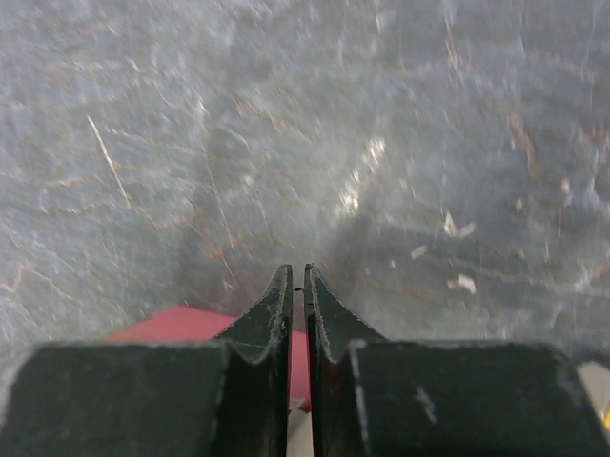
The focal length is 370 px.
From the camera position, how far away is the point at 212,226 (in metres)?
0.216

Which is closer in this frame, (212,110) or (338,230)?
(338,230)

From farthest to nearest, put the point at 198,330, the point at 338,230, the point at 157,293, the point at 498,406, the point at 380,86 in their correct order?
the point at 157,293, the point at 198,330, the point at 338,230, the point at 380,86, the point at 498,406

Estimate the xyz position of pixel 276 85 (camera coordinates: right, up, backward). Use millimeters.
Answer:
(-13, 70, -180)

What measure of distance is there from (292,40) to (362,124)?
0.174 feet

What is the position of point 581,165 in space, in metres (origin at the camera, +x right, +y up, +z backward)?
(0.098, 0.022, -0.129)

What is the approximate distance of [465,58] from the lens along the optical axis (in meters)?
0.140

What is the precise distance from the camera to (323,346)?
0.074 metres

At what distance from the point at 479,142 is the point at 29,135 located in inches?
12.74

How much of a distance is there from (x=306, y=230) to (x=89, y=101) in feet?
0.595

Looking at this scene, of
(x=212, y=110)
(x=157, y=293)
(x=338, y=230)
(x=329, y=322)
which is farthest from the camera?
(x=157, y=293)

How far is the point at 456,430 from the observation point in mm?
30

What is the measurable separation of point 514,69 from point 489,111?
0.016 m

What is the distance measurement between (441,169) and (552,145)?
0.039m

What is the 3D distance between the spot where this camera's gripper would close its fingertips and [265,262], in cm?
5.6

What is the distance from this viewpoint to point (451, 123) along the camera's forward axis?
14.7cm

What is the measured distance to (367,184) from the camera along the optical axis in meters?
0.168

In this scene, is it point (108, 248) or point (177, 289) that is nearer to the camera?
point (177, 289)

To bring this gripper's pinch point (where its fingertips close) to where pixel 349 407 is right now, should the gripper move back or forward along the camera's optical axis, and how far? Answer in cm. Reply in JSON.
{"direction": "back", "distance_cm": 11.4}

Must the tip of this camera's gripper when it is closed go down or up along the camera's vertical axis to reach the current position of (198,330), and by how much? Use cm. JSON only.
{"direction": "down", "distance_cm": 4.3}

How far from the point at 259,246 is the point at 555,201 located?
0.135 m

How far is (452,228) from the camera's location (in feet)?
0.504

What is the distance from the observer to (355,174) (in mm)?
170

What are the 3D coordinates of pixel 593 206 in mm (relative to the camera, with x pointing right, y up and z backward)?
(102, 8, -130)

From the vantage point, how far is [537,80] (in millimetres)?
131

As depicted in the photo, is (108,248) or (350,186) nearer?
(350,186)

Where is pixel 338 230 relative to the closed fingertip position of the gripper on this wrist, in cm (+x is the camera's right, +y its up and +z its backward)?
(1.9, 1.7, -2.9)
